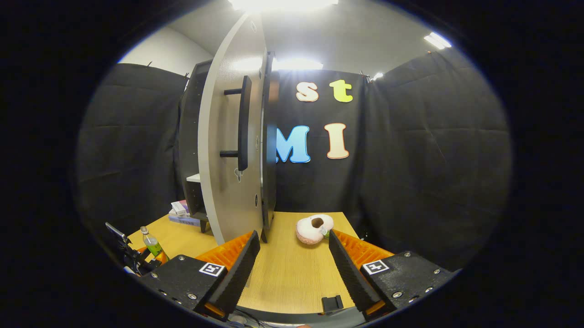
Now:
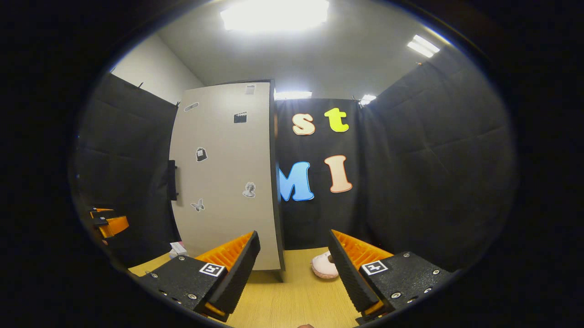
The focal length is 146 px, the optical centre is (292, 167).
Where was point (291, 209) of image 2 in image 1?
[287, 170]
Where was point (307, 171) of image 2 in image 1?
[306, 135]
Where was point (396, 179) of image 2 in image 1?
[392, 153]
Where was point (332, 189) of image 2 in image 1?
[329, 155]
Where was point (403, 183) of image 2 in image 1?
[398, 158]
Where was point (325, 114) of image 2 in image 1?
[331, 84]
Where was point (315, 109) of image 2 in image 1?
[321, 79]
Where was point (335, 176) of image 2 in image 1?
[333, 142]
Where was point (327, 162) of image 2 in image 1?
[327, 128]
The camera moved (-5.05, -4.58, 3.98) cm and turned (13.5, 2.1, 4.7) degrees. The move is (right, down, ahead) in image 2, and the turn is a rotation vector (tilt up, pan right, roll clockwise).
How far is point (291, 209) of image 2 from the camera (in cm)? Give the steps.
In image 1: (287, 170)
Lens distortion: too large to triangulate
Depth by eye ≈ 88.2 cm
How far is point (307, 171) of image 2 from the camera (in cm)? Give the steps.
In image 1: (306, 135)
Lens distortion: small
Corrected for the turn = (306, 135) rotated by (-13.5, -2.1, -4.7) degrees = (299, 169)
Disparity in x = 299 − 307 = -8 px, too small to triangulate
Depth by eye ≈ 94.4 cm
